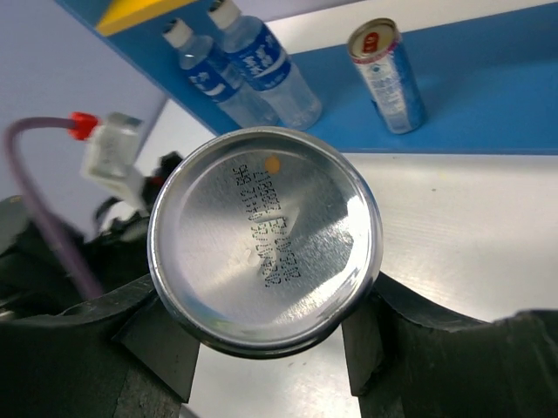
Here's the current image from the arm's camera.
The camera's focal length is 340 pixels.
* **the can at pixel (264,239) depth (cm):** 9.7
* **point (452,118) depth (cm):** 40.7
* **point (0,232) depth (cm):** 22.1
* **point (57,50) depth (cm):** 64.2
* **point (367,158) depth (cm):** 45.8
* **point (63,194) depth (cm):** 68.8
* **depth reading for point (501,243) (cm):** 33.6
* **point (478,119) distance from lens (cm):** 39.0
